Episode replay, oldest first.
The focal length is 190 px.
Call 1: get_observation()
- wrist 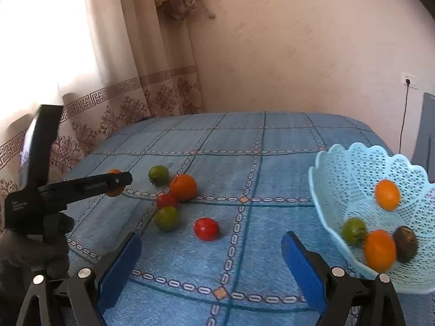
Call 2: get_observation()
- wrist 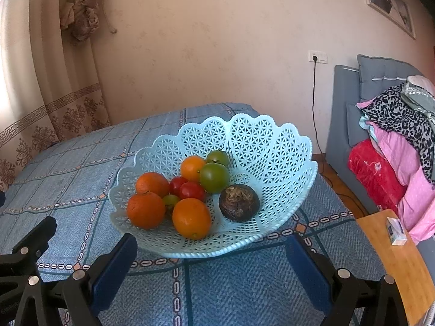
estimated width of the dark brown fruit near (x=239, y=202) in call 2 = 3.8 centimetres
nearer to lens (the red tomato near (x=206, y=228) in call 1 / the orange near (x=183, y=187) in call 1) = The red tomato
